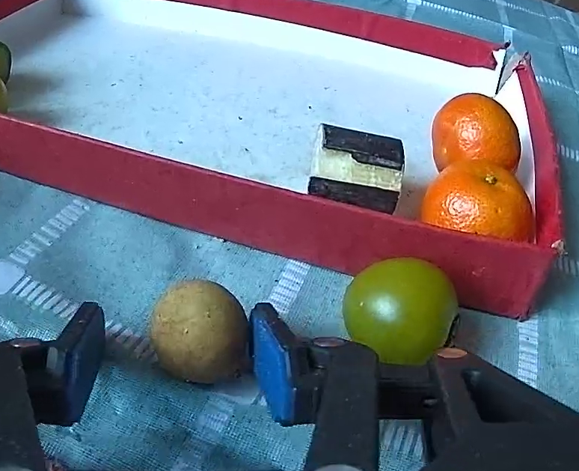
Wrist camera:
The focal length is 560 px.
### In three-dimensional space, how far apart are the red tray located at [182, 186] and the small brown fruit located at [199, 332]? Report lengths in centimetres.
6.3

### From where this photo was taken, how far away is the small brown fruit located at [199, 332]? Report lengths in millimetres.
148

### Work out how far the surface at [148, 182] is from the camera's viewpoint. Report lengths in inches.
7.7

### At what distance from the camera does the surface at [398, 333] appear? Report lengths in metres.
0.159

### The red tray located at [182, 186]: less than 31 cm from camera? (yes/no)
Yes

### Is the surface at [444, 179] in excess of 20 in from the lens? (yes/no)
No

